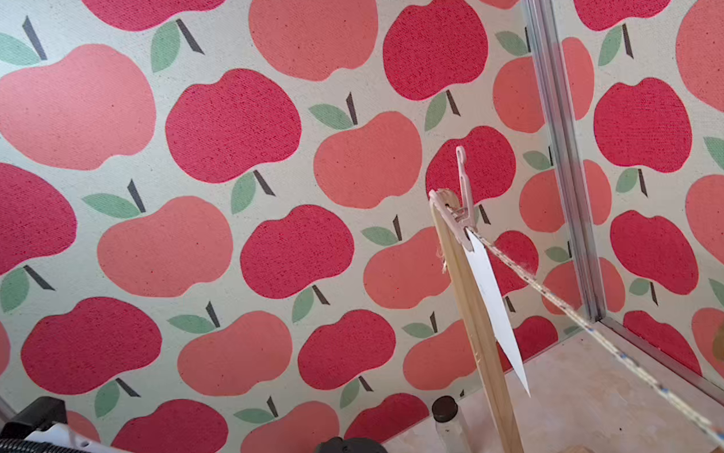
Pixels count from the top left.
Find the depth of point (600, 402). Looks like 0.59 meters.
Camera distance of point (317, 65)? I'd say 0.64 meters.
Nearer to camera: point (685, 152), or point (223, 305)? Point (685, 152) is nearer.
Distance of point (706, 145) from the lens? The camera is 0.44 meters from point (706, 145).
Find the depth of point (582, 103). Depth: 0.64 meters.
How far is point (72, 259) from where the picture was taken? About 0.68 meters from the camera.
